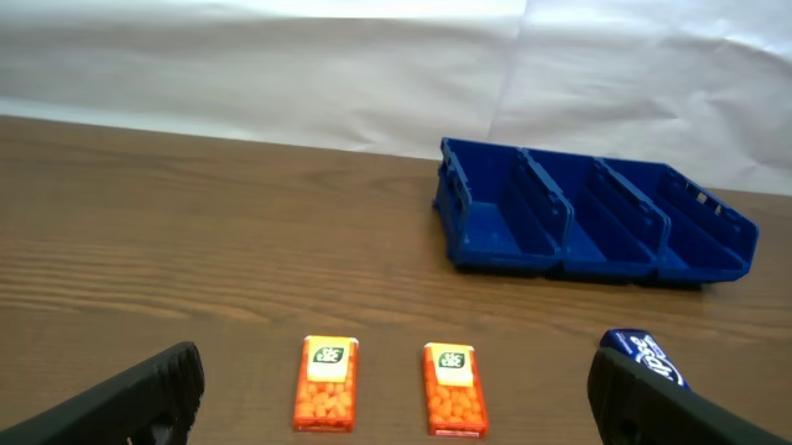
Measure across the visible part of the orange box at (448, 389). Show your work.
True span ≈ 3.8 cm
Edges: (426, 392), (480, 387)
Span in the image = √((480 - 426)² + (392 - 387)²) = 54 px
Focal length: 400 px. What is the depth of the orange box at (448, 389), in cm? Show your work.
Distance from the camera = focal length · true span / span in the image = 400 · 3.8 / 54 = 28.1 cm
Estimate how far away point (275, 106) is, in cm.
56.5
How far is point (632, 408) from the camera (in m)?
0.074
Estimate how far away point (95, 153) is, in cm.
50.1
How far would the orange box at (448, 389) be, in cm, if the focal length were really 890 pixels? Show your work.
Distance from the camera = focal length · true span / span in the image = 890 · 3.8 / 54 = 62.6 cm
